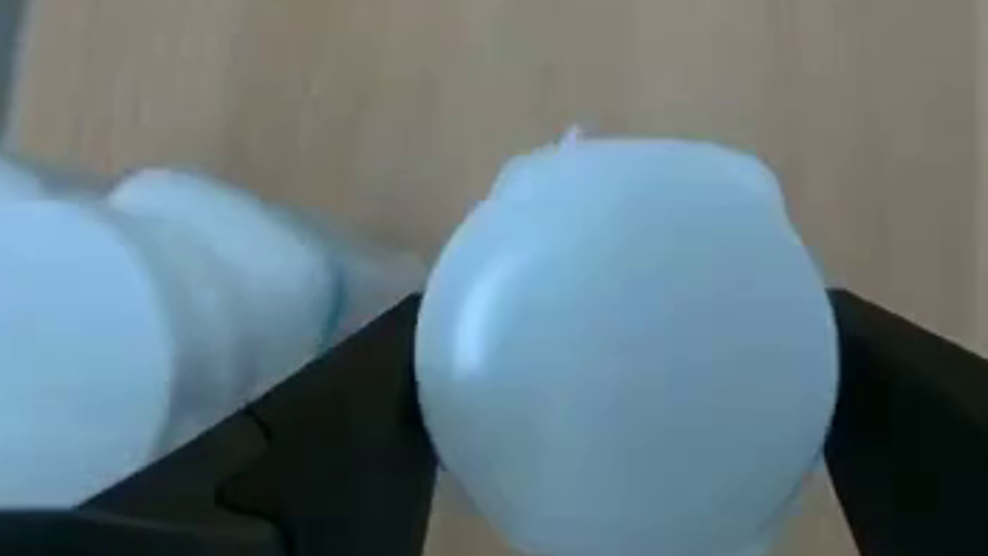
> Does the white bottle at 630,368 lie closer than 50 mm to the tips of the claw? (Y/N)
Y
